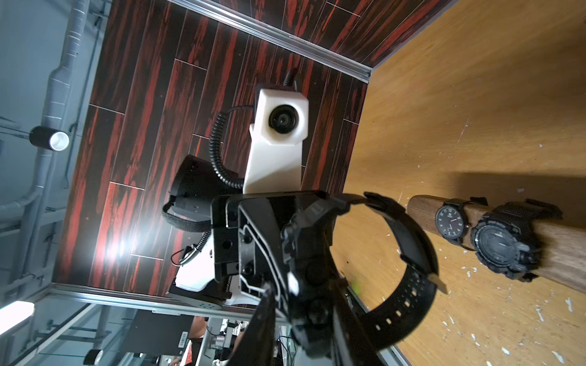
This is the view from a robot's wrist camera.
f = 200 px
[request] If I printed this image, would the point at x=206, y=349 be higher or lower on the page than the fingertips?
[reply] lower
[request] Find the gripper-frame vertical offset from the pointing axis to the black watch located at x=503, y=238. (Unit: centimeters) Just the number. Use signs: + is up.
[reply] -4.7
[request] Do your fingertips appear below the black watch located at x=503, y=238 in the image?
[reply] yes
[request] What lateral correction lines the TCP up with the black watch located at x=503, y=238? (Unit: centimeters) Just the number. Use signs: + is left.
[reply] -20.0
